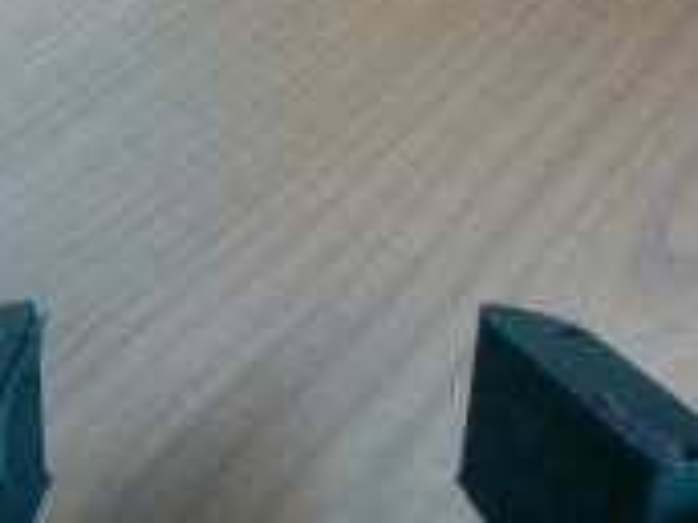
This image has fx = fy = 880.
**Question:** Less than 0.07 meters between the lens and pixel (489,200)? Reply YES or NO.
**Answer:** NO

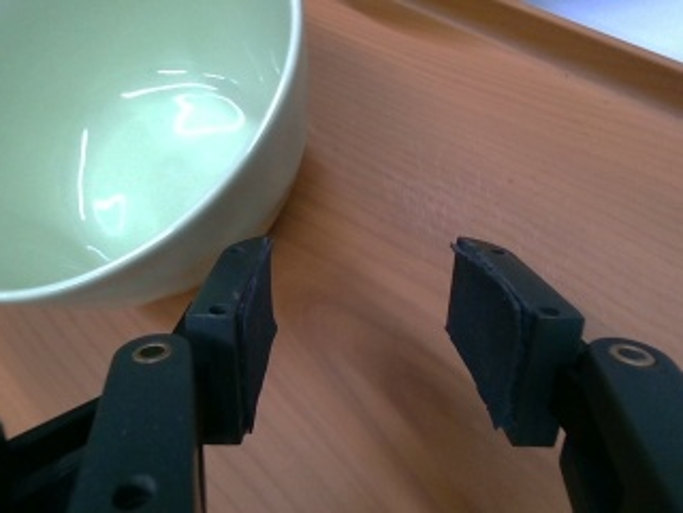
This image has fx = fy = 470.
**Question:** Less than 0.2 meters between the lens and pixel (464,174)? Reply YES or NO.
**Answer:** YES

